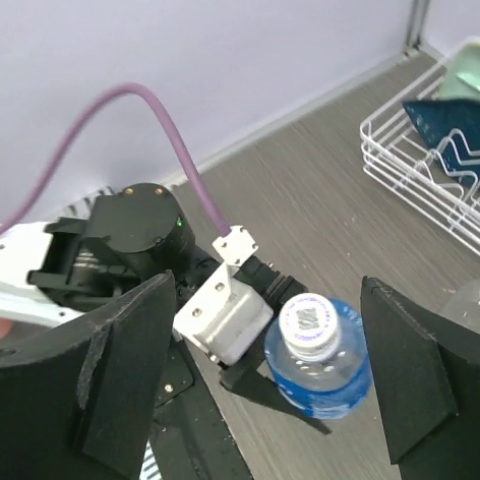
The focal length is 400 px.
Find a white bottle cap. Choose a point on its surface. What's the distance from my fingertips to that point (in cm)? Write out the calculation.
Where the fingertips would meet: pixel (266, 283), depth ≈ 14.9 cm
White bottle cap: pixel (309, 321), depth ≈ 19.9 cm
Ahead = object depth − fingertip depth = 19.9 − 14.9 = 5.0 cm
Right of the fingertips ≈ 2.1 cm
Down from the fingertips ≈ 2.5 cm
Total distance = √(ahead² + right² + down²) = √(5.0² + 2.1² + 2.5²) = 6.0 cm
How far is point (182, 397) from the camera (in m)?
0.556
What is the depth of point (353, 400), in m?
0.232
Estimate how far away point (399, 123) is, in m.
0.733
